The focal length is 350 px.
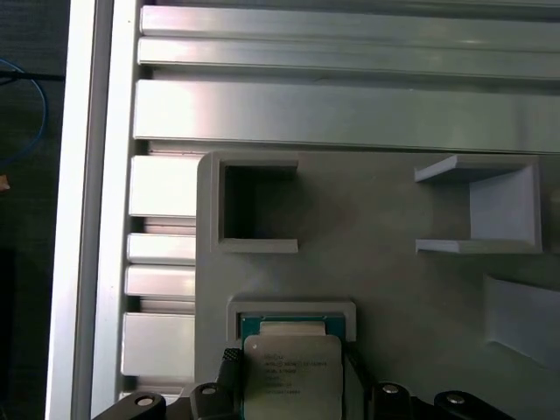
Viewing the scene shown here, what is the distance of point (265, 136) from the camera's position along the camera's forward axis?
17.6 cm

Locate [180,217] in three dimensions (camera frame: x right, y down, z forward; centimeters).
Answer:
(-5.1, 0.2, 17.6)

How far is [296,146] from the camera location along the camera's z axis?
17.7 centimetres

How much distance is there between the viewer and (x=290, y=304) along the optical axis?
0.160 metres

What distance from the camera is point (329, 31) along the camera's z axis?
18.0 centimetres

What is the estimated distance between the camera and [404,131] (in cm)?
17.7

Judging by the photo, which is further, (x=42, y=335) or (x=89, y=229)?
(x=42, y=335)

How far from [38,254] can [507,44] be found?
47.25 inches

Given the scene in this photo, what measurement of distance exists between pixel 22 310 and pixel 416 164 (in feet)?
3.981

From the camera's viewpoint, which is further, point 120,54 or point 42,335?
point 42,335

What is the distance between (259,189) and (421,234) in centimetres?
8.2

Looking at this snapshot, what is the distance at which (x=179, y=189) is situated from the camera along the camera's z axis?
0.175 meters

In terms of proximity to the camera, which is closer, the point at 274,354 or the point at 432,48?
the point at 274,354

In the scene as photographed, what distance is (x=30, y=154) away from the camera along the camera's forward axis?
3.389 feet

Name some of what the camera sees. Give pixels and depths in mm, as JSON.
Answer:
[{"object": "grey fixture pocket", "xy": [293, 308], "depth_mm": 159}, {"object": "cpu", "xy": [293, 379], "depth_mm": 138}]

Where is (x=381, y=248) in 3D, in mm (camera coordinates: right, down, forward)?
(50, 17, 169)

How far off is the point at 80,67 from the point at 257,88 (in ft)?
0.305

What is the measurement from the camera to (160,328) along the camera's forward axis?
0.172 m
